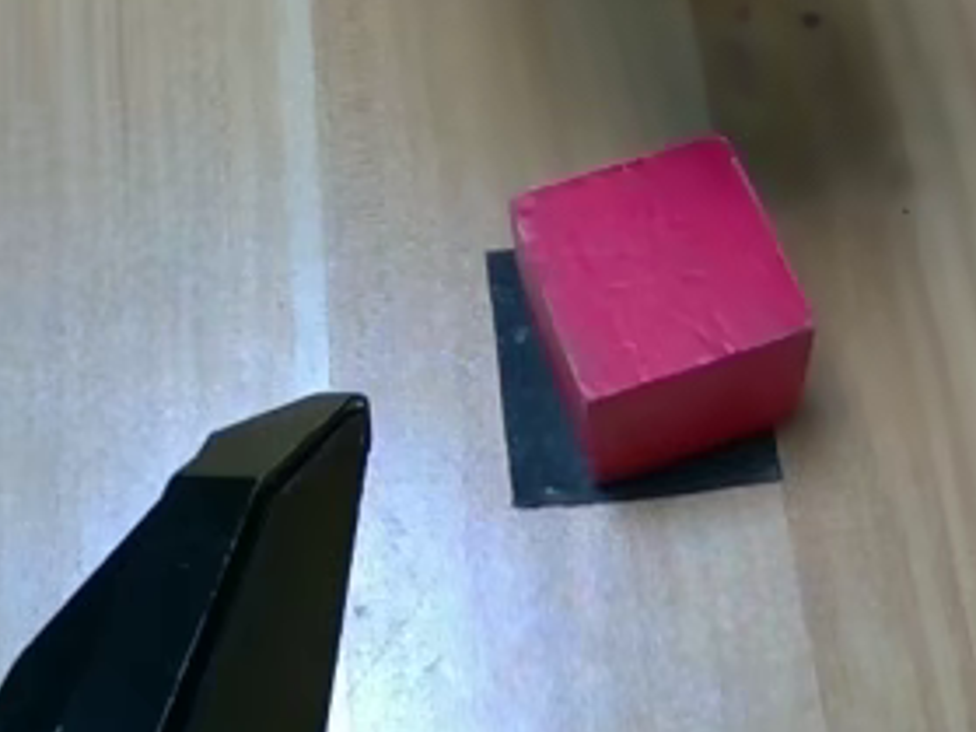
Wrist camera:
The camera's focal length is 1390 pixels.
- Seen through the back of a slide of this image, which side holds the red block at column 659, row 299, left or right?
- left
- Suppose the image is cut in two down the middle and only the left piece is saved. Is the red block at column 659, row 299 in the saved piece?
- no
